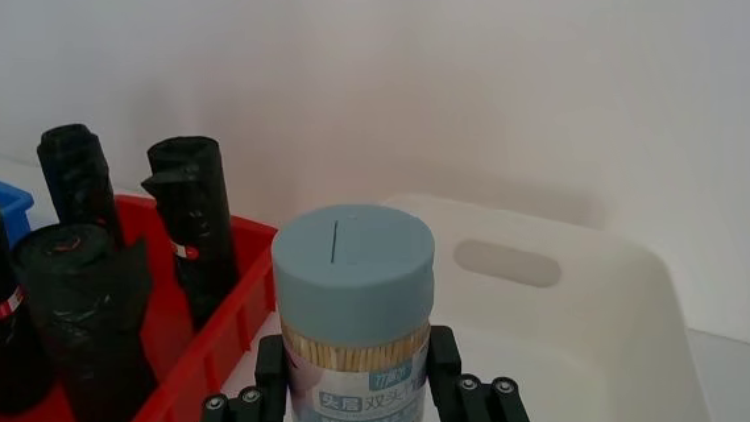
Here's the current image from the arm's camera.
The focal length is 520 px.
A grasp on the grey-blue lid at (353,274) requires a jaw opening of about 4.2 cm.
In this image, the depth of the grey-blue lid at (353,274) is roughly 12.9 cm.
